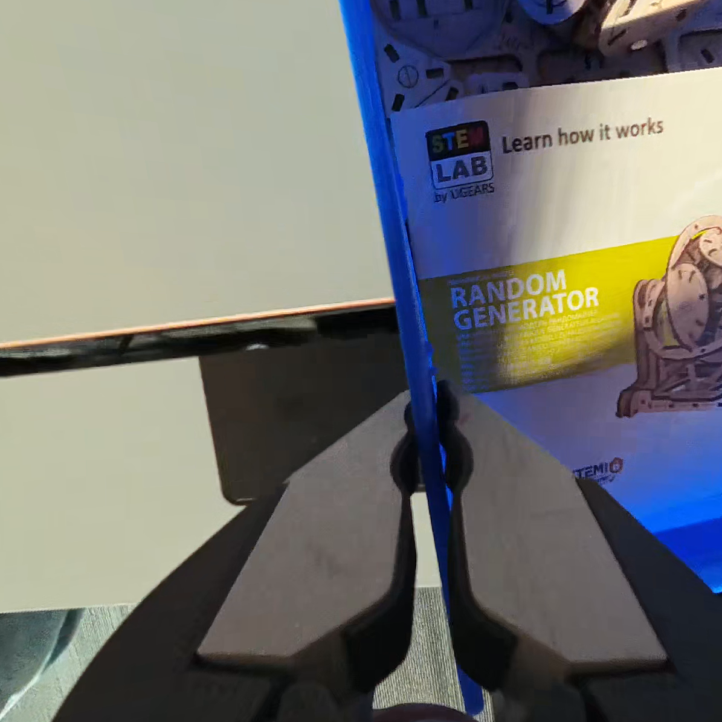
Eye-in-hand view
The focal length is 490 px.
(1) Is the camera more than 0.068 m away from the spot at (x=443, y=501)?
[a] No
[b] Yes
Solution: [b] Yes
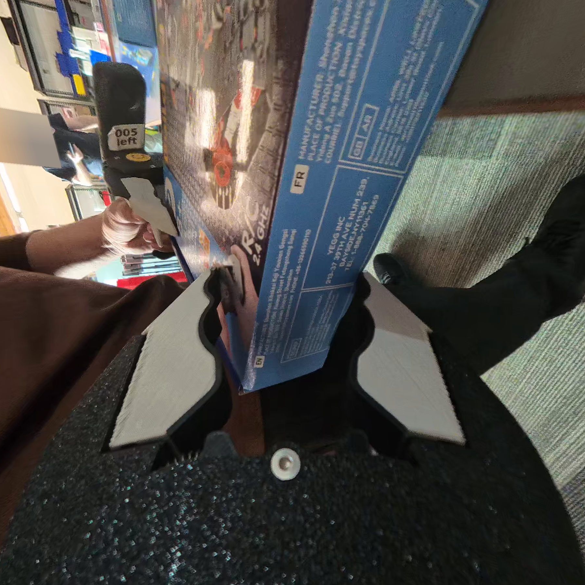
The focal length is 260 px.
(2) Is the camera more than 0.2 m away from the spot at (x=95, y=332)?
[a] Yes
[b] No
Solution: [a] Yes
